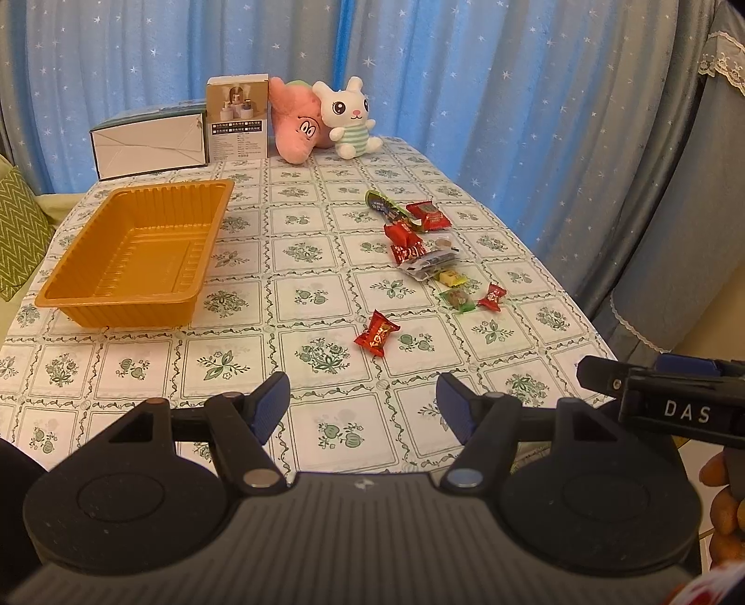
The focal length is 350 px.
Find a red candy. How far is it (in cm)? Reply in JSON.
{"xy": [373, 337], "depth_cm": 35.5}
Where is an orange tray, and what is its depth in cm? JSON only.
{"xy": [135, 265], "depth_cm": 41.2}
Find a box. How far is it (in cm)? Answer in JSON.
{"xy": [236, 99], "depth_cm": 61.2}
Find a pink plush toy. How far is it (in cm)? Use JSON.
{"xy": [298, 127], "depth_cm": 68.9}
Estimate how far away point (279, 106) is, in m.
0.667
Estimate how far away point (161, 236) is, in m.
0.468
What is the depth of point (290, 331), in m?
0.365
